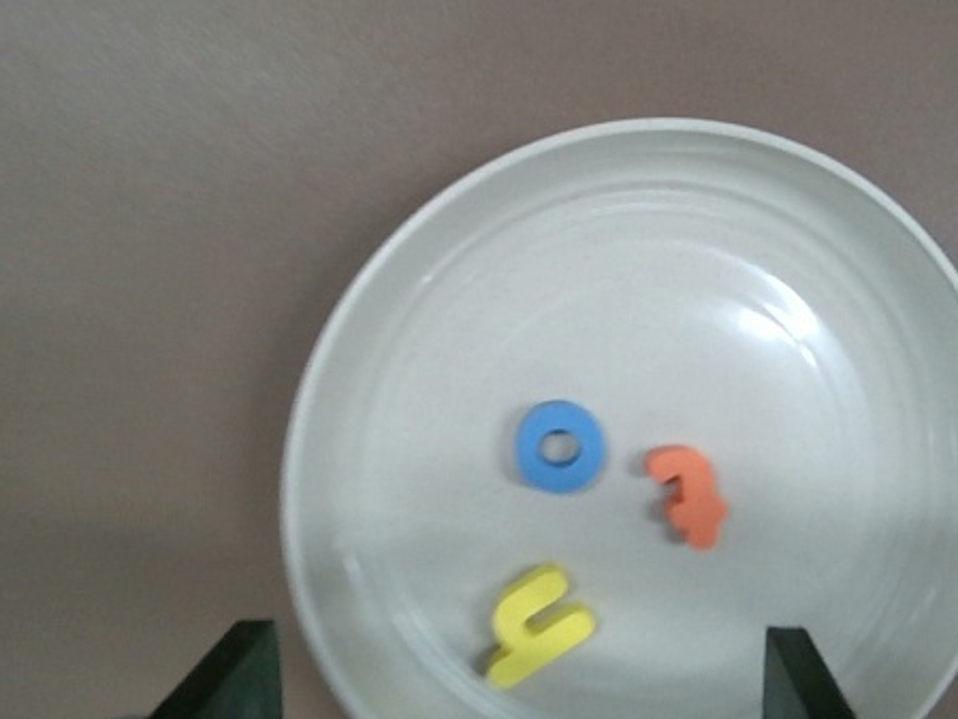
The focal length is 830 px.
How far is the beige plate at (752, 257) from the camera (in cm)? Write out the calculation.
Physical span ≈ 19.8 cm
Edges: (334, 690), (957, 272)
Span in pixels = √((957 - 334)² + (690 - 272)²) = 750 px
Distance = focal length · physical span / span in pixels = 830 · 19.8 / 750 = 21.9 cm
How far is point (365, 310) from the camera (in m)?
0.206
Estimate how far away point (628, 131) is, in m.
0.209
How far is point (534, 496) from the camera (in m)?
0.236
